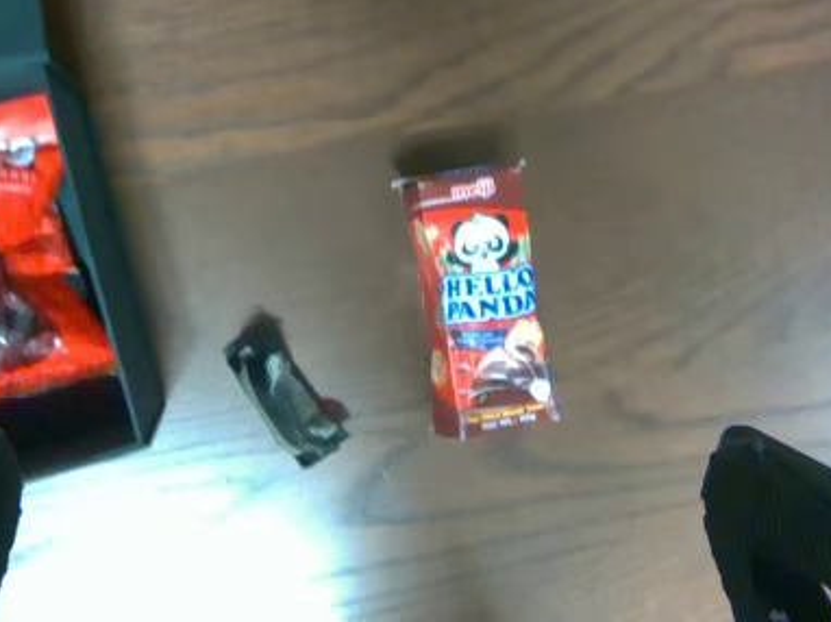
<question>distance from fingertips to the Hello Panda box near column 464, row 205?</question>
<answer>approx 289 millimetres</answer>
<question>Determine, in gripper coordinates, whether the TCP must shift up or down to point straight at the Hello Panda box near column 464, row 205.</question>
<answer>down</answer>
